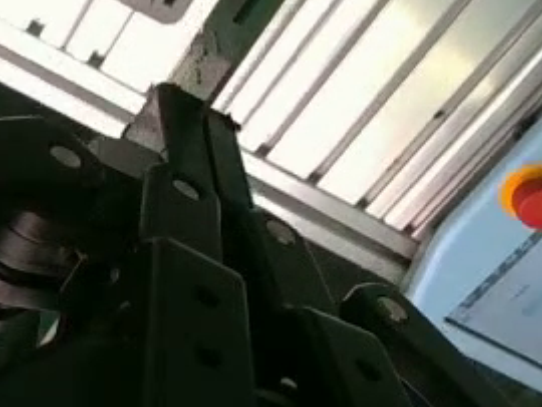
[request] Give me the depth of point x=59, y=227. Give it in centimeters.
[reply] approximately 10.8 cm
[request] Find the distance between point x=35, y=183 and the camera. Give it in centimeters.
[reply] approximately 10.4 cm
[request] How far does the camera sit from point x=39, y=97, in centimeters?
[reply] approximately 46.3 cm
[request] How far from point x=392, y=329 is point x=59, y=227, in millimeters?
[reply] approximately 52 mm
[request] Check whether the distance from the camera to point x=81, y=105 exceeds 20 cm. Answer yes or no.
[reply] yes
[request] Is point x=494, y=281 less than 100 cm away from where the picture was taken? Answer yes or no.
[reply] yes
